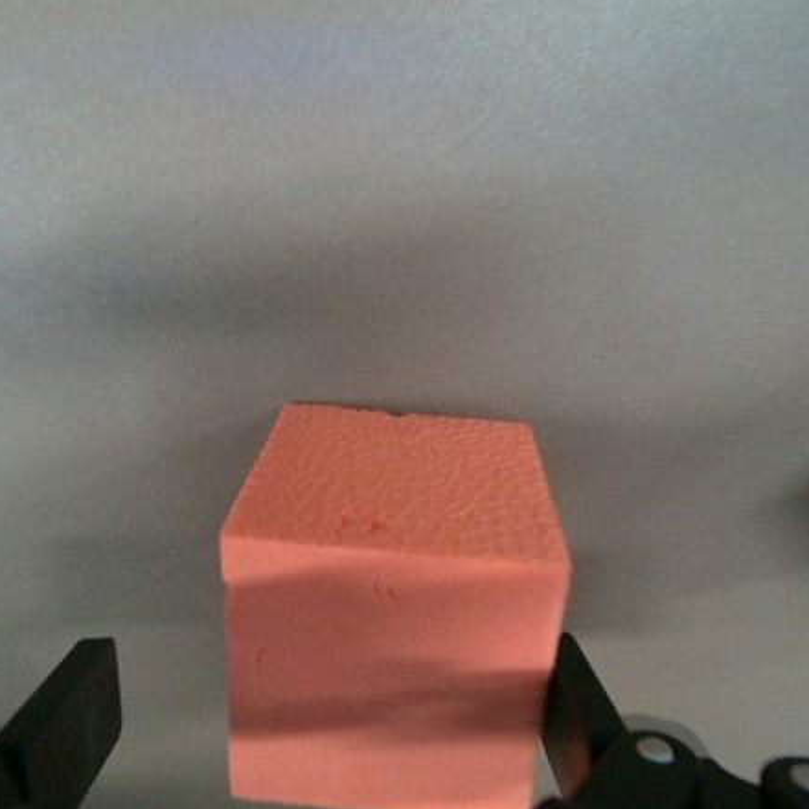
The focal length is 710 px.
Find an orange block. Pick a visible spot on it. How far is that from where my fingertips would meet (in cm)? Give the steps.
Where the fingertips would meet: at (328, 644), depth ≈ 16.4 cm
Orange block: at (394, 552), depth ≈ 11.8 cm
Ahead = object depth - fingertip depth = 11.8 - 16.4 = -4.6 cm
Right of the fingertips ≈ 1.4 cm
Down from the fingertips ≈ -3.2 cm
Distance = √(ahead² + right² + down²) = √((-4.6)² + 1.4² + (-3.2)²) = 5.8 cm
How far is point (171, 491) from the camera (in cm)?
18.3
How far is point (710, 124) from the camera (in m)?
0.144
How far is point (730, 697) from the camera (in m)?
0.190
